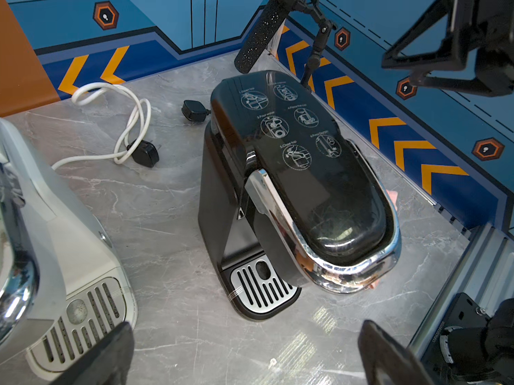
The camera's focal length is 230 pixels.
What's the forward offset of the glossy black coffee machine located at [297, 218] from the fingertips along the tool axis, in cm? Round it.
Around 7 cm to go.
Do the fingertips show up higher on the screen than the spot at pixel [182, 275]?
No.
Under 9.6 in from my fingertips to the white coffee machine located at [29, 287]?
yes
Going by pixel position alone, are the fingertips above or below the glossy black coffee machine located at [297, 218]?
The fingertips appear below the glossy black coffee machine located at [297, 218] in the 2D image.
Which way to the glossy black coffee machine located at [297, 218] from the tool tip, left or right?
Confirmed: right.
